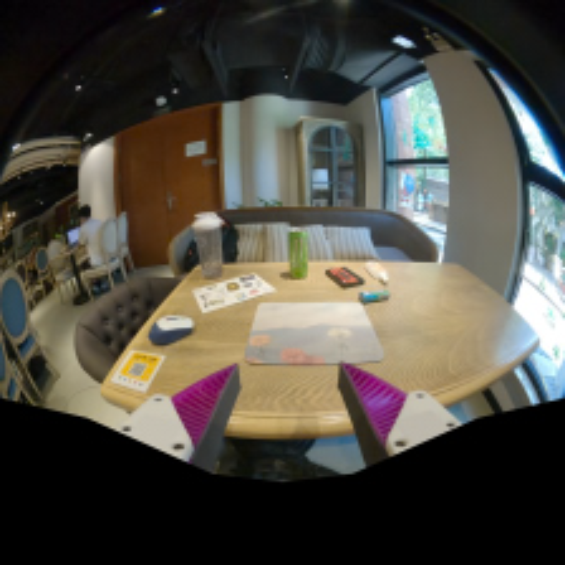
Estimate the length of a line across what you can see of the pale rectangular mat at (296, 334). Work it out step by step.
Actual span: about 25.8 cm
Endpoints: (250, 334), (374, 334)
Span in the image = 374 - 250 = 124 px
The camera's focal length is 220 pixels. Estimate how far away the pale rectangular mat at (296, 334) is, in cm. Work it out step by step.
Distance from the camera = focal length * actual span / span in the image = 220 * 25.8 / 124 = 45.8 cm
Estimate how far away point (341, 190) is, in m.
2.717
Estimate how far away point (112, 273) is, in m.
2.456
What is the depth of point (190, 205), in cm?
296.0
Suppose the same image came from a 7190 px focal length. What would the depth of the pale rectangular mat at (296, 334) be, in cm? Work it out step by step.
Distance from the camera = focal length * actual span / span in the image = 7190 * 25.8 / 124 = 1496.0 cm
